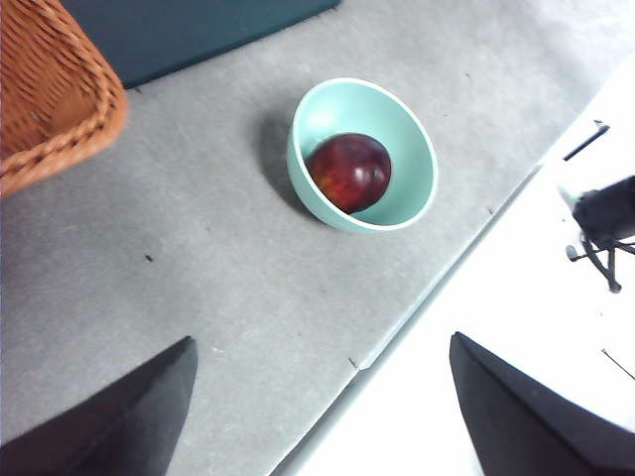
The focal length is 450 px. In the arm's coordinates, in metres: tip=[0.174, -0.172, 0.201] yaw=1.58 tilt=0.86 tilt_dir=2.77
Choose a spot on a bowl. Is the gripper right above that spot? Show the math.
Bowl: pixel (417, 149)
Going straight down, the gripper lands at: (208, 400)
Gap right in the image ≈ 0.138 m
Gap up in the image ≈ 0.191 m
Image right, in the arm's axes = (cos(yaw), sin(yaw)) = (cos(1.58), sin(1.58)) = (-0.009, 1.000)
Image up, in the arm's axes = (-sin(yaw), cos(yaw)) = (-1.000, -0.009)
Move = gap right * image right + gap up * image up = 0.138 * (-0.009, 1.000) + 0.191 * (-1.000, -0.009) = (-0.192, 0.136) m
Goal = tip + move = (0.174, -0.172) + (-0.192, 0.136) = (-0.018, -0.036) m
Length of the move = sqrt((-0.192)^2 + 0.136^2) = 0.235 m
Lined up (within 0.02 m)? 0.235 >= 0.02, so no
